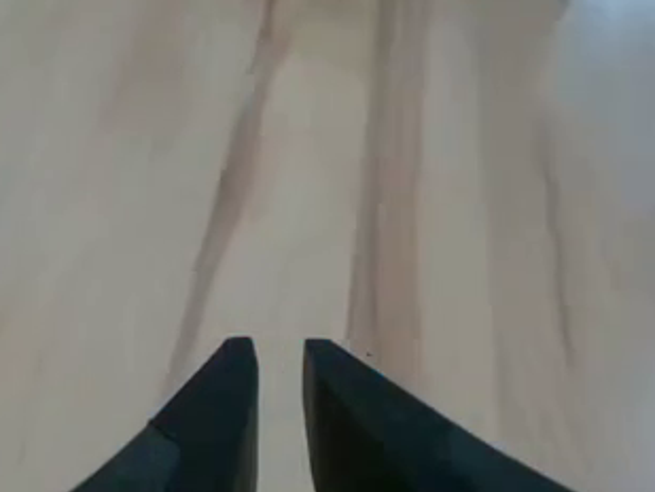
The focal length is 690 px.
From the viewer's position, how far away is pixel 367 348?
204 millimetres

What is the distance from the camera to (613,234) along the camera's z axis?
10.43 inches

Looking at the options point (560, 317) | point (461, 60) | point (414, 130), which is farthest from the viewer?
point (461, 60)

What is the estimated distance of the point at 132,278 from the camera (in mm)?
193

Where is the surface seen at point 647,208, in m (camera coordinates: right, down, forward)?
(0.118, -0.014, 0.279)

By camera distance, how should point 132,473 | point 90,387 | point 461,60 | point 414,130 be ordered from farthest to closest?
point 461,60 > point 414,130 > point 90,387 > point 132,473

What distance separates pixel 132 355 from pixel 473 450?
0.13m

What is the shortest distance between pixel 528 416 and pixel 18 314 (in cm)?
14.7

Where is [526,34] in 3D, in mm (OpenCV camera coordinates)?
(88, -95, 328)

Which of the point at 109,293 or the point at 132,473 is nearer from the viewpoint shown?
the point at 132,473

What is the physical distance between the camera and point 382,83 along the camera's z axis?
10.96 inches

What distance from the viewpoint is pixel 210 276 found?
202 millimetres

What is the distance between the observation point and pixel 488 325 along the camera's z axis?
0.22 meters

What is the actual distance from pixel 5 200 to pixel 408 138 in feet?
0.48

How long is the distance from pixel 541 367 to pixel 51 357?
144 millimetres

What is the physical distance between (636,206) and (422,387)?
12.8 centimetres

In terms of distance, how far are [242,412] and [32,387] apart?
11.1cm

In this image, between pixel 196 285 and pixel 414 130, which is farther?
pixel 414 130

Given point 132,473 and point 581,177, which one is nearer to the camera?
point 132,473

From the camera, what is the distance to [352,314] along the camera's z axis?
20.9 cm

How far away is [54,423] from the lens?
162 millimetres

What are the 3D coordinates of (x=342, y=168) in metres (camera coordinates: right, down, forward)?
(0.004, -0.027, 0.244)

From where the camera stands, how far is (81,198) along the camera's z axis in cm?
20.4
